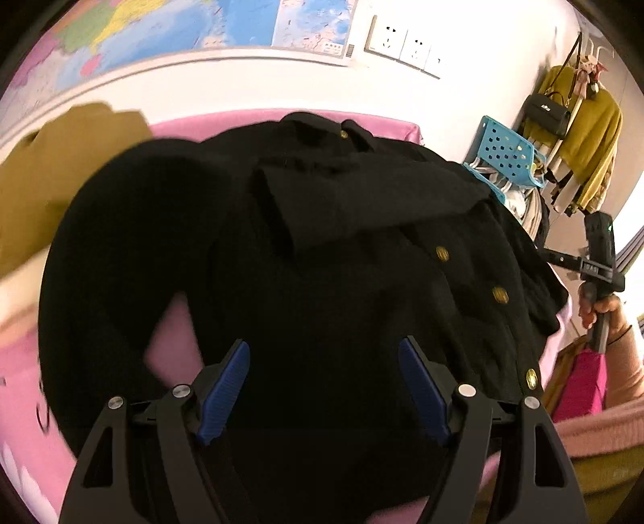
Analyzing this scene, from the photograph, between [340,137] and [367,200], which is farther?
[340,137]

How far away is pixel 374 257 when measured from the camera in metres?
0.20

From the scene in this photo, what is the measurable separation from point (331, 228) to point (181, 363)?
0.503 feet

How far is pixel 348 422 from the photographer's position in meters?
0.12

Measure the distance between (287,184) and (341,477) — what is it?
0.722 feet

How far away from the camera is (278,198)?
195mm

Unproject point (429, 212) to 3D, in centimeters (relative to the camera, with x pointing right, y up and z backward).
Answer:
(11.8, 7.0, -25.0)

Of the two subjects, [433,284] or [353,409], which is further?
[433,284]

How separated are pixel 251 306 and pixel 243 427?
7.6cm

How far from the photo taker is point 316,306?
0.538 feet

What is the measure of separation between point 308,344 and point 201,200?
0.13 metres

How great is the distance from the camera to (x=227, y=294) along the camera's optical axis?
0.16 metres

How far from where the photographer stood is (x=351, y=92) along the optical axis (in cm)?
38.3

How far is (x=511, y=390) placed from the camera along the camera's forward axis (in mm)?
142

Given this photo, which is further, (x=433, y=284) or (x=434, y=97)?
(x=434, y=97)

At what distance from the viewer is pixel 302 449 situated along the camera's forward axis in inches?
4.30

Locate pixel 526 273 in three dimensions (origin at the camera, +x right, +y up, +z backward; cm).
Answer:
(27.6, 0.2, -25.1)

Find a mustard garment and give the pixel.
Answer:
[48, 194]
